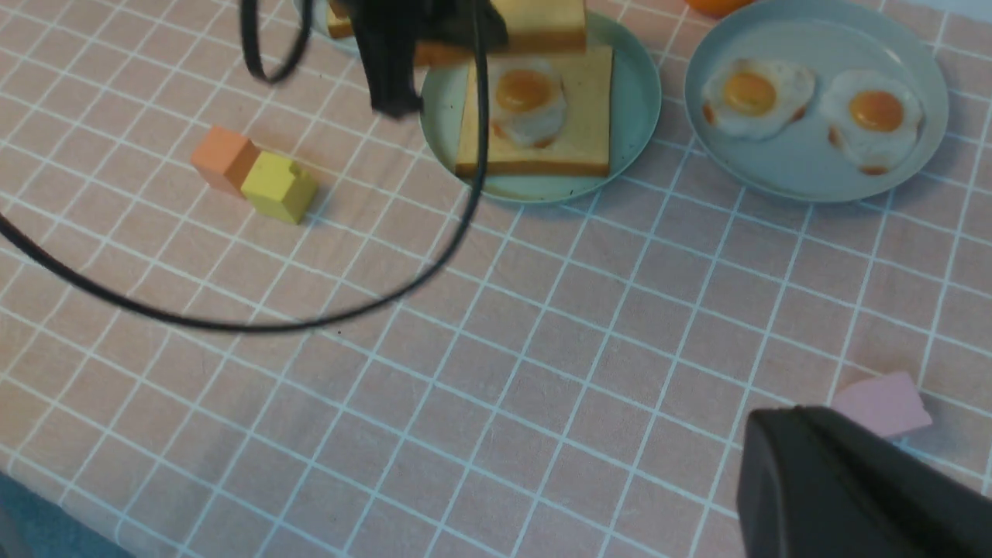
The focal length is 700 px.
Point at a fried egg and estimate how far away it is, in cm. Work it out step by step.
Location: (759, 90)
Endpoints: (703, 96), (808, 103)
Size in the image = √((808 - 703)² + (103 - 96)²) = 105 px
Actual size ≈ 7.8 cm
Depth = focal length · actual size / size in the image = 700 · 7.8 / 105 = 52.0 cm
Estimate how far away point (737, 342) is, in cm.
46.9
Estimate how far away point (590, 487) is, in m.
0.441
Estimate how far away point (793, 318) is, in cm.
47.3
